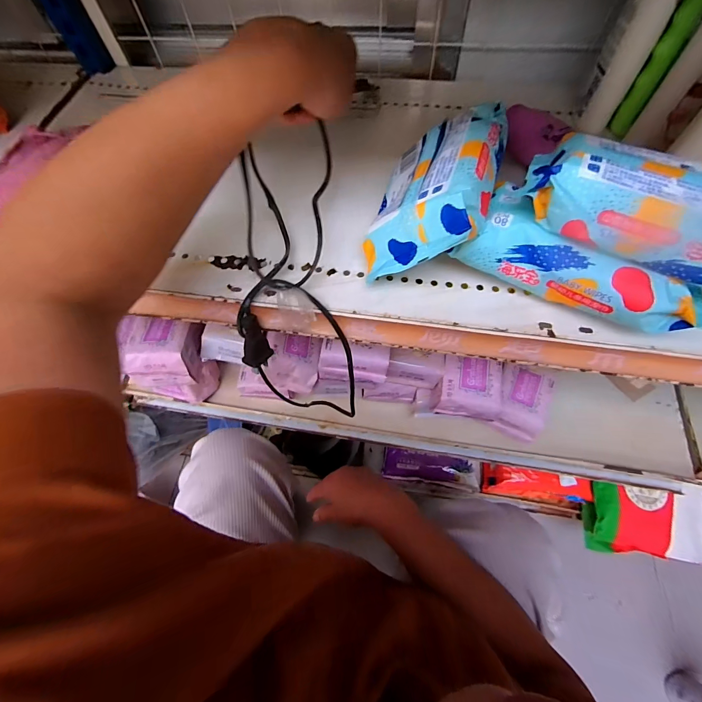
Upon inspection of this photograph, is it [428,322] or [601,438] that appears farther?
[601,438]

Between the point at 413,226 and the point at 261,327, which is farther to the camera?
the point at 261,327

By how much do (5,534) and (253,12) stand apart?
54.9cm

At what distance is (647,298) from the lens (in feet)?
0.741

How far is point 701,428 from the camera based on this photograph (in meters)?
0.524

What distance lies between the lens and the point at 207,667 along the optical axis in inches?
5.25

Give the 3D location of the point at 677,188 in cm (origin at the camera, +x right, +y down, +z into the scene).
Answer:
(19.9, -9.9, 21.1)

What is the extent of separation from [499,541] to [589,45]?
55.2cm

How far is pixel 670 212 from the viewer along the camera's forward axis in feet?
0.677

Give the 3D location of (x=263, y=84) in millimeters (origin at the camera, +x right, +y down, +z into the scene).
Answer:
(-57, -173, 224)

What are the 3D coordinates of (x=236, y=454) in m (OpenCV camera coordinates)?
(-0.162, 0.147, 0.490)

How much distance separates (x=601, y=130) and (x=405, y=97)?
276 mm

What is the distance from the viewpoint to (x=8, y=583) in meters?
0.104

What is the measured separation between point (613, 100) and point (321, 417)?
51.5 cm

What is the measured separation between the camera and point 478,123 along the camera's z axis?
0.274 m

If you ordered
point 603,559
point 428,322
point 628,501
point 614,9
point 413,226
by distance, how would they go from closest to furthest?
point 413,226 < point 428,322 < point 614,9 < point 628,501 < point 603,559

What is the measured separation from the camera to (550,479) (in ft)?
2.347

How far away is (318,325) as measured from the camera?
0.965ft

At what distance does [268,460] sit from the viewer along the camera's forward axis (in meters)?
0.519

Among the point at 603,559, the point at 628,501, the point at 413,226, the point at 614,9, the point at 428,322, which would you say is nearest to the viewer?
the point at 413,226

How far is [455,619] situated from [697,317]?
0.960 ft

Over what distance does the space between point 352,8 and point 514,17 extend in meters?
0.197
